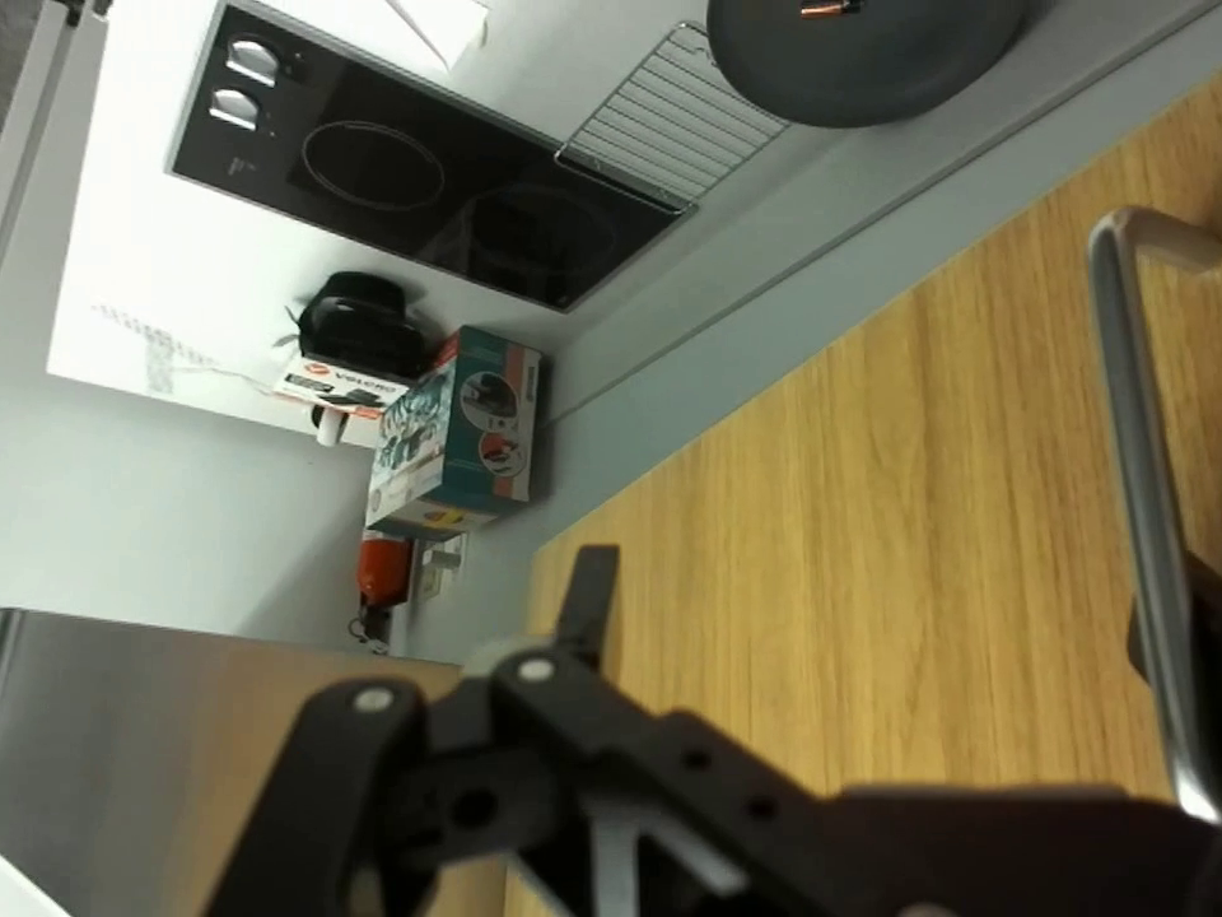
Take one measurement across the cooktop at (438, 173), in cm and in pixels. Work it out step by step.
Physical span ≈ 49.3 cm
Edge pixels: (197, 84), (642, 249)
Apparent span = √((642 − 197)² + (249 − 84)²) = 475 px
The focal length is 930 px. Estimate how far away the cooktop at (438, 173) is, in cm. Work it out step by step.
Depth = focal length × physical span / apparent span = 930 × 49.3 / 475 = 96.5 cm
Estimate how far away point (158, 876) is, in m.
0.371
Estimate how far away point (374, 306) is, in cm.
123.8
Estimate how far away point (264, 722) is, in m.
0.414
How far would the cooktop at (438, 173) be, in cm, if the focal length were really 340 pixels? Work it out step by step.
Depth = focal length × physical span / apparent span = 340 × 49.3 / 475 = 35.3 cm
